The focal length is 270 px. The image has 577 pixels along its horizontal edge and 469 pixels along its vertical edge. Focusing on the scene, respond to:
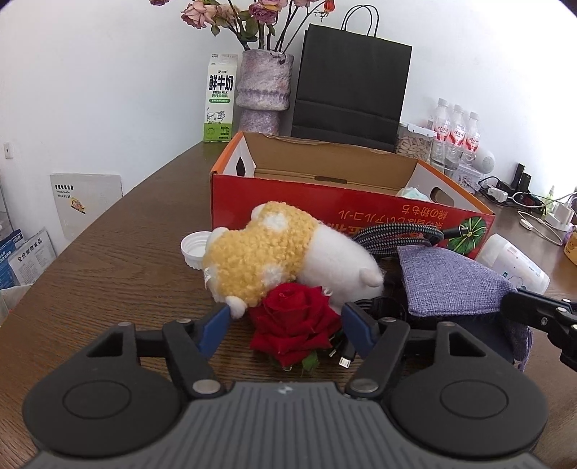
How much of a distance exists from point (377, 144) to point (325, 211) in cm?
45.5

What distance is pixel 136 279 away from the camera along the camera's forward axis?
0.208m

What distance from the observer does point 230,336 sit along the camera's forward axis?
177 millimetres

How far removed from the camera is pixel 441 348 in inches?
2.89

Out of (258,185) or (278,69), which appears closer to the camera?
(258,185)

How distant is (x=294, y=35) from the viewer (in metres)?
0.553

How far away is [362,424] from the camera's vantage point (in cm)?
4.5

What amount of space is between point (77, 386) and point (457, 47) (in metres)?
0.962

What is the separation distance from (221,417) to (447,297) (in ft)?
0.517

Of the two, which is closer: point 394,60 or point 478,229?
point 478,229

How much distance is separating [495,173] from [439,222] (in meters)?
0.756

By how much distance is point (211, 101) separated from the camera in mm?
588

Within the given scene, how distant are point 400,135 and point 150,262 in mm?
627

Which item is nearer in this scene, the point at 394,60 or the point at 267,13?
the point at 267,13

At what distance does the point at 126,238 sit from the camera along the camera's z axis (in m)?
0.254

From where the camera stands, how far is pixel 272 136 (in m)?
0.429

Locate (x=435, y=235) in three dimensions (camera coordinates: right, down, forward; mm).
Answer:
(128, -6, 208)

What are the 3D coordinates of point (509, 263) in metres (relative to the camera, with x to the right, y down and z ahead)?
(0.217, 0.021, 0.195)

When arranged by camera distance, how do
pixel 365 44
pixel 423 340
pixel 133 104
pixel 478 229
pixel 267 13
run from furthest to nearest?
pixel 133 104 → pixel 365 44 → pixel 267 13 → pixel 478 229 → pixel 423 340

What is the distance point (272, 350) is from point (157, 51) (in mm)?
855

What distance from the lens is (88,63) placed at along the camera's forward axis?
0.578 m

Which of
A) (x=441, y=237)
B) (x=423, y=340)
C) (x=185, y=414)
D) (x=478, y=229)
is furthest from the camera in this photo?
(x=478, y=229)

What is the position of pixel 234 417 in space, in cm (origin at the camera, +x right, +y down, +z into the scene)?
(-1.1, 3.8, 4.8)
